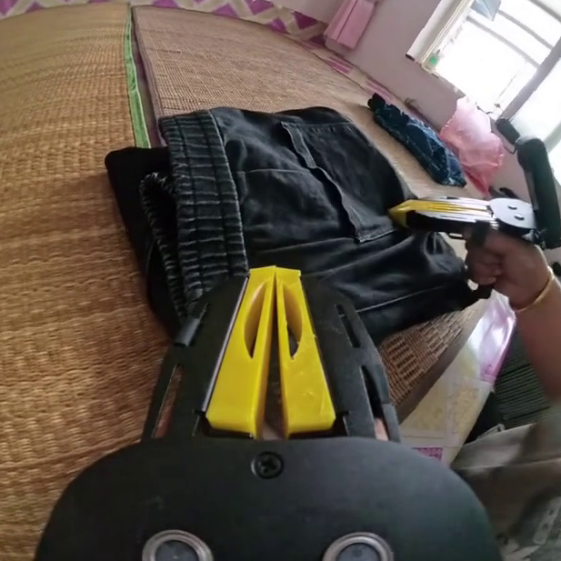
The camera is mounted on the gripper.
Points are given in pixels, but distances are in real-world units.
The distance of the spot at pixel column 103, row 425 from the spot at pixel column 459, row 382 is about 54 centimeters.
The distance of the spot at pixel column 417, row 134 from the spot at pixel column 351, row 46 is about 227 centimeters.
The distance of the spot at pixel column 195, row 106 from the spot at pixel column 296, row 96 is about 45 centimeters.
